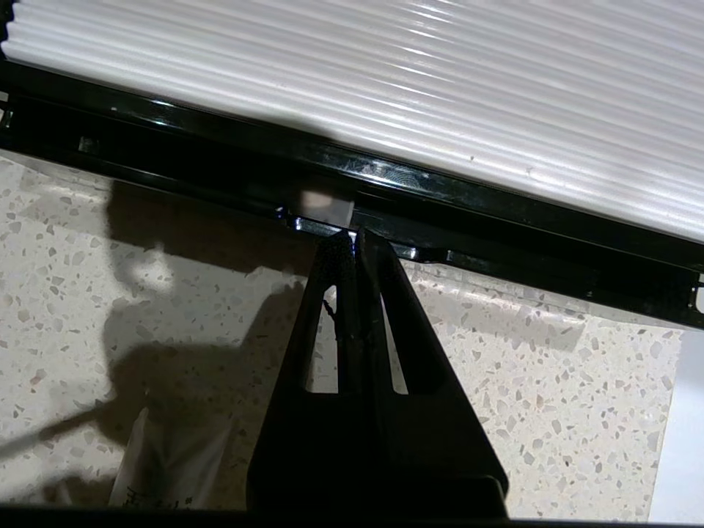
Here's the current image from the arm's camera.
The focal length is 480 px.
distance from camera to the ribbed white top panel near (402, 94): 120 millimetres
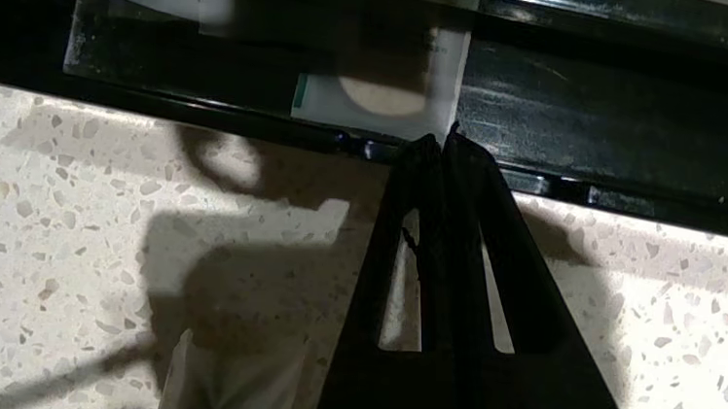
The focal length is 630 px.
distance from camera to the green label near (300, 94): 147 millimetres
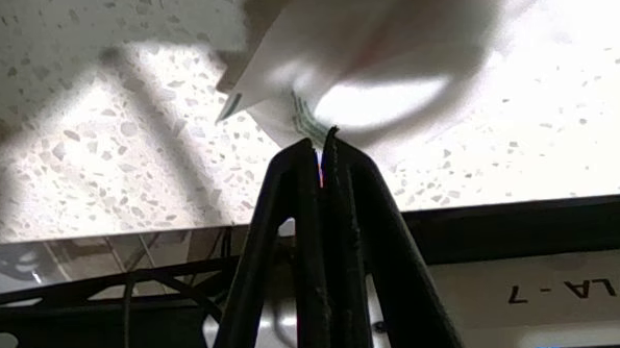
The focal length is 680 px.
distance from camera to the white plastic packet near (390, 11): 178 millimetres
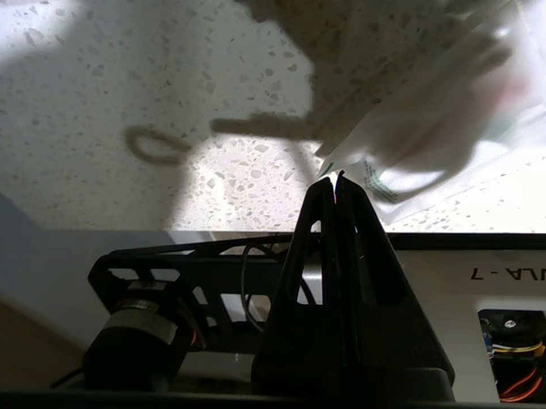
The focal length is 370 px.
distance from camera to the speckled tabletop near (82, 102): 175 millimetres
